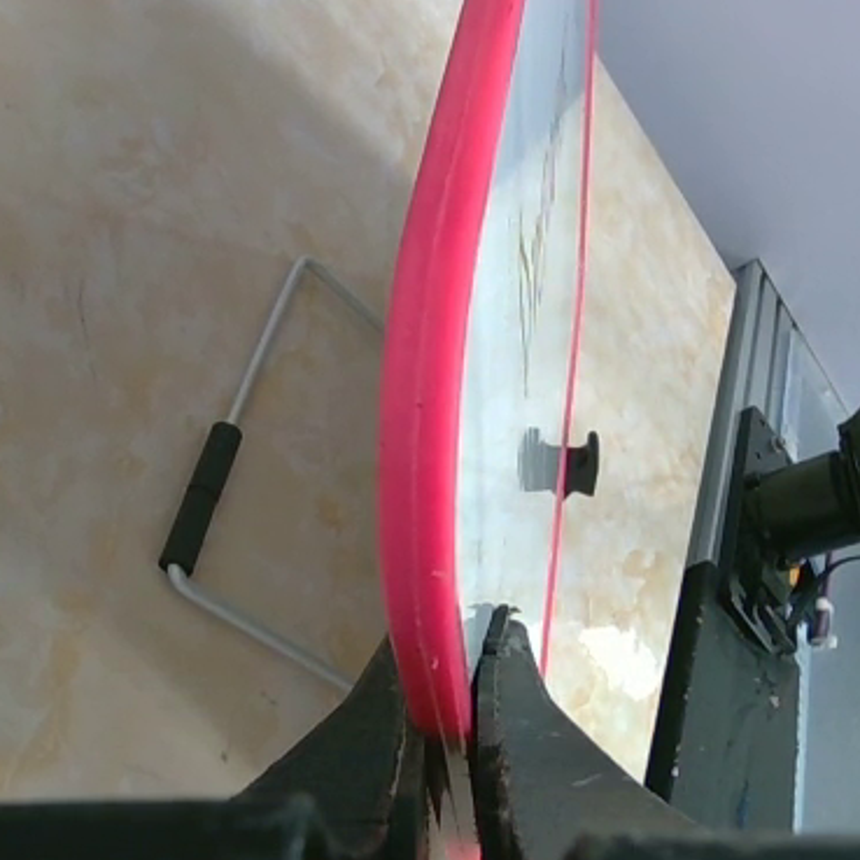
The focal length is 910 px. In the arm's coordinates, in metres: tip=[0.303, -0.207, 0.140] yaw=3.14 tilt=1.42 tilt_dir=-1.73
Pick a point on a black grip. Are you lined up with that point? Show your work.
Black grip: at (201, 499)
Going straight down, the gripper lands at: (102, 766)
Gap right in the image: about 0.014 m
Gap up in the image: about 0.080 m
Image right, in the arm's axes = (cos(yaw), sin(yaw)) = (cos(3.14), sin(3.14)) = (-1.000, 0.002)
Image up, in the arm's axes = (-sin(yaw), cos(yaw)) = (-0.002, -1.000)
Move = gap right * image right + gap up * image up = 0.014 * (-1.000, 0.002) + 0.080 * (-0.002, -1.000) = (-0.014, -0.080) m
New position = tip + move = (0.303, -0.207) + (-0.014, -0.080) = (0.289, -0.287) m
Length of the move = sqrt((-0.014)^2 + (-0.080)^2) = 0.081 m
Lined up (within 0.02 m)? 0.081 >= 0.02, so no
